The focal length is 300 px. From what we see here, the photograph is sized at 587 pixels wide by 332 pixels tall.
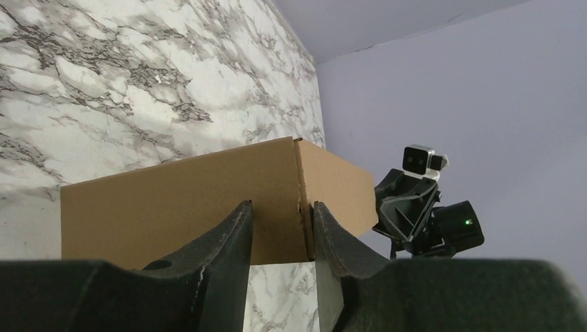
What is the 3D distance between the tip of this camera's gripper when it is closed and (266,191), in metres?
0.01

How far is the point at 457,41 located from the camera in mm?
839

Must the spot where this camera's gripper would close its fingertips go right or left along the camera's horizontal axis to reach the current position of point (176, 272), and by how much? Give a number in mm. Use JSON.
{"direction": "left", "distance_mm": 19}

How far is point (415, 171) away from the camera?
48.0 cm

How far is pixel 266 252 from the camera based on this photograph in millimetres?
150

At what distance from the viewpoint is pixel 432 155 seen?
46.8cm

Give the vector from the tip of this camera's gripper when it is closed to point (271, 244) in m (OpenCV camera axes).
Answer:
(-0.005, 0.019, 0.000)

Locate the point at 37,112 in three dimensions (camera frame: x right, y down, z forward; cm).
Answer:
(-17.9, -3.9, 20.4)

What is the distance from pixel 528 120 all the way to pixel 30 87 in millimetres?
954

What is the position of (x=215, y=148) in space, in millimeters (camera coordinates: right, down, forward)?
(-105, -27, 390)

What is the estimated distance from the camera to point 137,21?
0.984 ft

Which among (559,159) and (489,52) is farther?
(489,52)

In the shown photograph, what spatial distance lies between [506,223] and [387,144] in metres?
0.36

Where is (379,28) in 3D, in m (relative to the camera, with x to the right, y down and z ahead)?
(0.235, -0.397, 0.840)

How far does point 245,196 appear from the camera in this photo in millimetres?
156

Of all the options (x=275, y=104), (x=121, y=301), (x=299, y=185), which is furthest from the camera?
(x=275, y=104)

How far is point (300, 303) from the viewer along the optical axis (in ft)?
1.85

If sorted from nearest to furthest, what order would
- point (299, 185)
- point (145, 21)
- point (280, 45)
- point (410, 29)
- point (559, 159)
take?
point (299, 185) → point (145, 21) → point (280, 45) → point (559, 159) → point (410, 29)

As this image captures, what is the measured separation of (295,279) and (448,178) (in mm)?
523

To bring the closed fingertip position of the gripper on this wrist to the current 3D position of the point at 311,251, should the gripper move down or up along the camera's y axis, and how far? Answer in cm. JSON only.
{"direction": "down", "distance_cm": 2.1}

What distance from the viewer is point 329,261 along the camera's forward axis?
0.263ft

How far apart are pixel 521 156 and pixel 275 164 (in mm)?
838

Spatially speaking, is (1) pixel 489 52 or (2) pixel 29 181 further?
(1) pixel 489 52

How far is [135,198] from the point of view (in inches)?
7.17

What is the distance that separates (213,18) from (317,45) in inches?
20.40

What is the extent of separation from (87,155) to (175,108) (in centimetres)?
11.8

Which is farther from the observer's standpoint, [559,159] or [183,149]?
[559,159]
